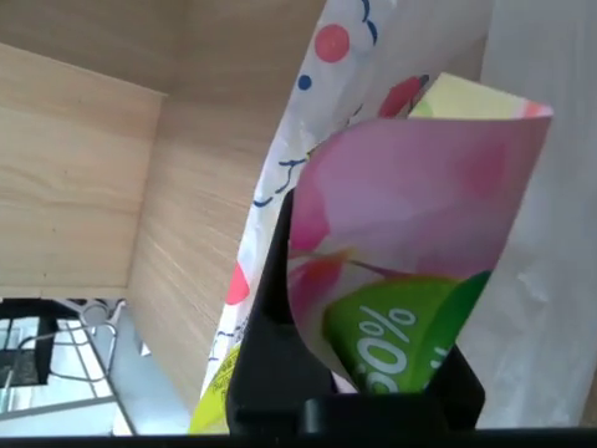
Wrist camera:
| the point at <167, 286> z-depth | 19 inches |
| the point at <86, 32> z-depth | 19 inches |
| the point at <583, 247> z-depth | 7 inches |
